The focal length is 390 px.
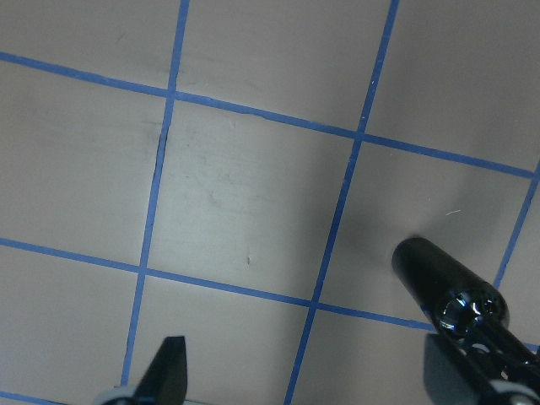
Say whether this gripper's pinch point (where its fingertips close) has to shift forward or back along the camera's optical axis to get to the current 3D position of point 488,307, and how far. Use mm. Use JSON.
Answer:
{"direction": "forward", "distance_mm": 205}

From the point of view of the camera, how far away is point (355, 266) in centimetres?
53.6

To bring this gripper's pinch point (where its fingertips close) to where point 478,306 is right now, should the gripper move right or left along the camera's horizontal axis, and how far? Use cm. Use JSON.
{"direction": "right", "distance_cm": 18.1}

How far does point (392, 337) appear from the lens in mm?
560

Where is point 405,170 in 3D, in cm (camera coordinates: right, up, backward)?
(17.1, 4.0, -50.7)

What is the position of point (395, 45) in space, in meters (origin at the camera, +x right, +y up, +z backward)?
(0.147, 0.190, -0.472)

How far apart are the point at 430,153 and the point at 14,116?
52.8cm

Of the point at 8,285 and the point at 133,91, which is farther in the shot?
the point at 8,285

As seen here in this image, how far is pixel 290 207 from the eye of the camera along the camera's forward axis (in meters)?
0.516

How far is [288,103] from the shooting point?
0.486 metres

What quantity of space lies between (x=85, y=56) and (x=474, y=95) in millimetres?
480

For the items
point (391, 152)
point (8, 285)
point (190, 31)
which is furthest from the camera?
point (8, 285)

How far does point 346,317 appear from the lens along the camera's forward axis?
0.552 metres

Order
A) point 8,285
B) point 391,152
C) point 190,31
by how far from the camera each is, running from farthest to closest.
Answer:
point 8,285, point 391,152, point 190,31

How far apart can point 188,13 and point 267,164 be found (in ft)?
0.665

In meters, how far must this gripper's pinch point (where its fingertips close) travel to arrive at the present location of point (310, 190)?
0.360

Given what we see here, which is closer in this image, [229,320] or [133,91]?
[133,91]

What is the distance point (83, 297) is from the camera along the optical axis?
0.541 metres

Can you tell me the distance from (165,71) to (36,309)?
1.230ft

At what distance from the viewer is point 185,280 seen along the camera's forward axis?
538 millimetres

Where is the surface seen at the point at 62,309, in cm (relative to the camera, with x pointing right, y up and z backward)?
(-29.5, -15.0, -54.5)

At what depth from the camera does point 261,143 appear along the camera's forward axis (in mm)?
497

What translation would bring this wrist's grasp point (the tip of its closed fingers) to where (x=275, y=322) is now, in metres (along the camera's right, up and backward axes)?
(-0.009, -0.113, -0.392)

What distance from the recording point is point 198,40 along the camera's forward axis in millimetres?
469

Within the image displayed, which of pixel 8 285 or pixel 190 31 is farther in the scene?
pixel 8 285

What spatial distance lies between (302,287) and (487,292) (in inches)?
9.33

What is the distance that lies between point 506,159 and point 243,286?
386 mm
